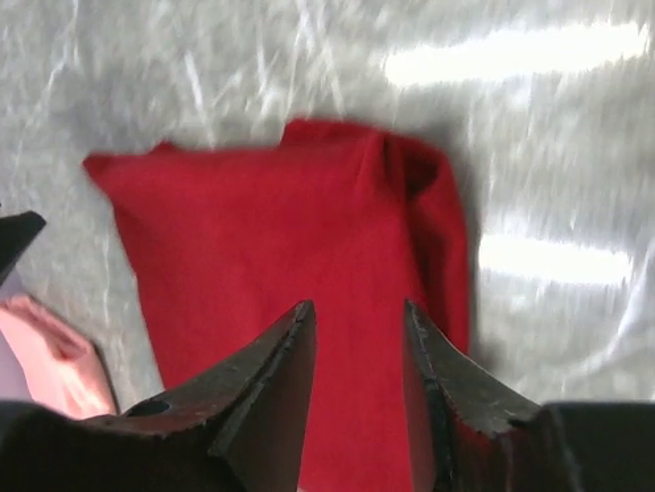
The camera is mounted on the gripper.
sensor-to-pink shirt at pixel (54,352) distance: 58.7cm
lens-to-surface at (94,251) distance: 49.8cm
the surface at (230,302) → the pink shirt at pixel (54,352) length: 36.8cm
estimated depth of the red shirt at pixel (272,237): 26.5cm
